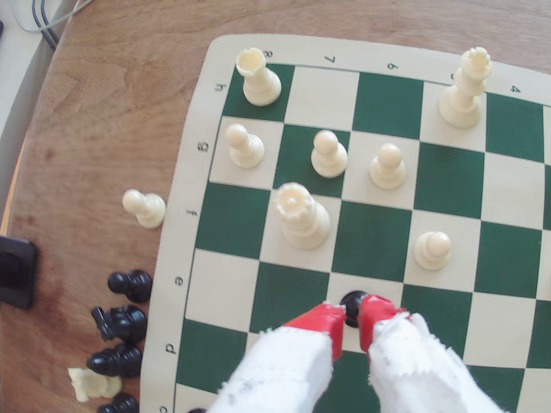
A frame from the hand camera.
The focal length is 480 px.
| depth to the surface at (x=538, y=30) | 242 mm |
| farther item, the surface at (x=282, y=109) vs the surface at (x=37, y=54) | the surface at (x=37, y=54) |
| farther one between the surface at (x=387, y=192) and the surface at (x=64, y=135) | the surface at (x=64, y=135) |
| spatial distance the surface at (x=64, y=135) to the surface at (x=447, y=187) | 245 mm |
